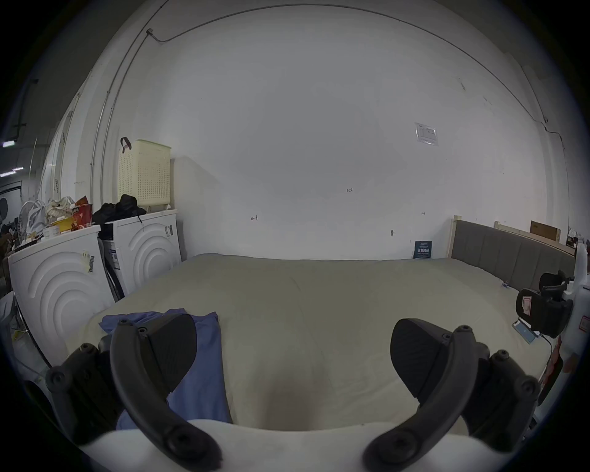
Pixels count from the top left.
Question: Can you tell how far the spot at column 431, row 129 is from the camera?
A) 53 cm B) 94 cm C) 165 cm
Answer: B

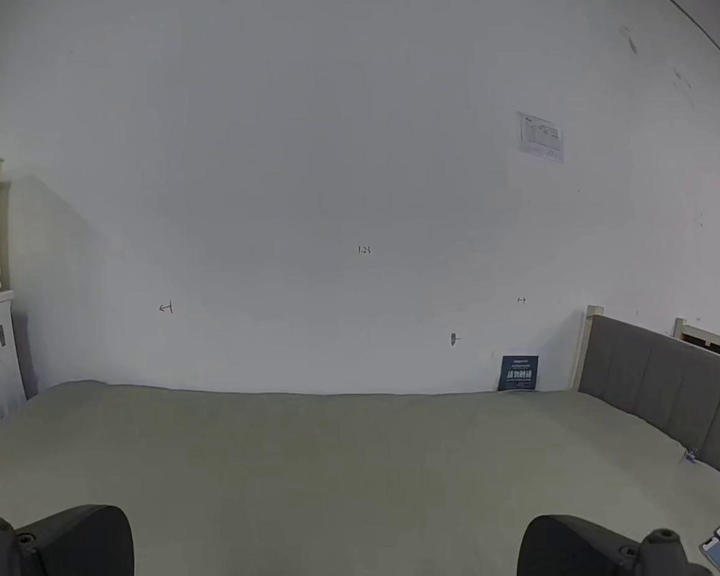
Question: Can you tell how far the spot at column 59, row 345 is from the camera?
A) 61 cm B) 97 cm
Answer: B

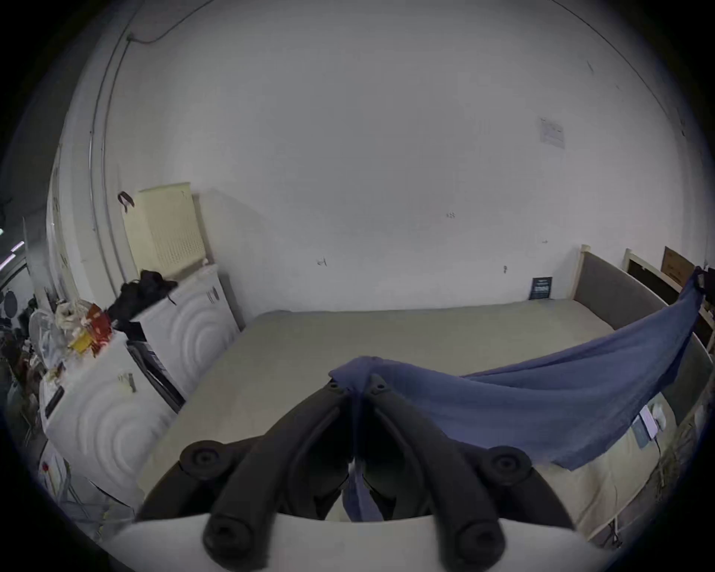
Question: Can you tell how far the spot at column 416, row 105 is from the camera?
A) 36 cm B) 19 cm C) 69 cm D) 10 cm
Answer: C

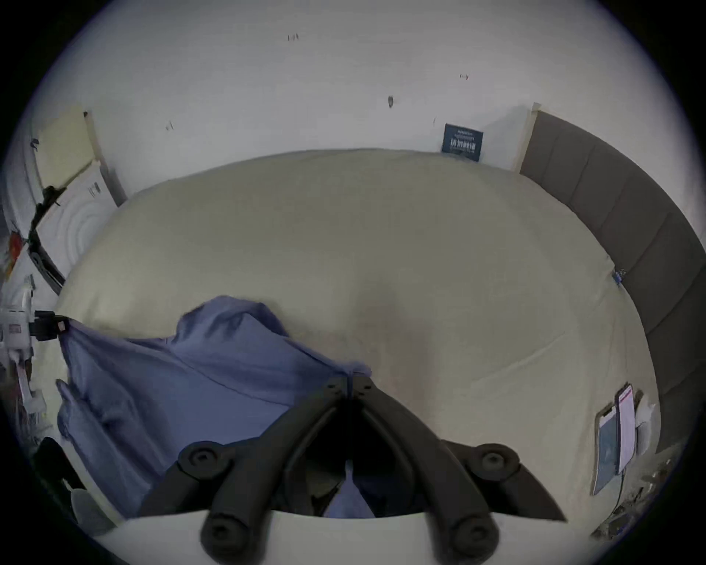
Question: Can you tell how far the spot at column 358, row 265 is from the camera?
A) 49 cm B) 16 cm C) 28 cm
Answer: C

